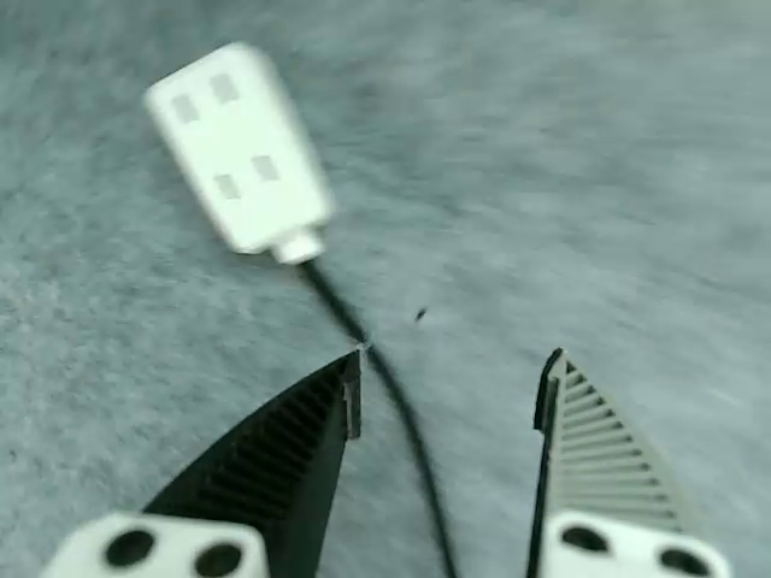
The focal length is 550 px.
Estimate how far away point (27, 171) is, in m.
0.141
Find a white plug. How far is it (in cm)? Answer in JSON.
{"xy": [223, 114], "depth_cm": 12.4}
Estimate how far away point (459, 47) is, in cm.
13.0
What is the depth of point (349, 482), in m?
0.159
